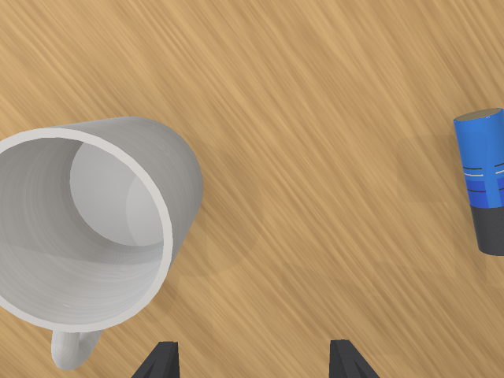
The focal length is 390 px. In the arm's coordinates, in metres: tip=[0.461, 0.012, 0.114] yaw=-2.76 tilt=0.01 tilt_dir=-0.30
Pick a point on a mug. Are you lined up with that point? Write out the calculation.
Mug: pixel (91, 224)
Where the gripper would land: (254, 239)
Offset right in the picture ~ -0.085 m
Offset up in the picture ~ 0.010 m
Picture right, in the arm's axes = (cos(yaw), sin(yaw)) = (cos(-2.76), sin(-2.76)) = (-0.928, -0.372)
Picture up, in the arm's axes = (-sin(yaw), cos(yaw)) = (0.372, -0.928)
Move = offset right * picture right + offset up * picture up = -0.085 * (-0.928, -0.372) + 0.010 * (0.372, -0.928) = (0.083, 0.022) m
Goal = tip + move = (0.461, 0.012) + (0.083, 0.022) = (0.544, 0.034) m
Distance to move = sqrt(0.083**2 + 0.022**2) = 0.086 m
Lined up (within 0.02 m)? 0.086 >= 0.02, so no
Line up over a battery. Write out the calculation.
Battery: pixel (484, 174)
Where the gripper would land: (254, 239)
Offset right in the picture ~ 0.109 m
Offset up in the picture ~ 0.039 m
Picture right, in the arm's axes = (cos(yaw), sin(yaw)) = (cos(-2.76), sin(-2.76)) = (-0.928, -0.372)
Picture up, in the arm's axes = (-sin(yaw), cos(yaw)) = (0.372, -0.928)
Move = offset right * picture right + offset up * picture up = 0.109 * (-0.928, -0.372) + 0.039 * (0.372, -0.928) = (-0.087, -0.077) m
Goal = tip + move = (0.461, 0.012) + (-0.087, -0.077) = (0.374, -0.065) m
Distance to move = sqrt((-0.087)**2 + (-0.077)**2) = 0.116 m
Lined up already (within 0.02 m)? 0.116 >= 0.02, so no
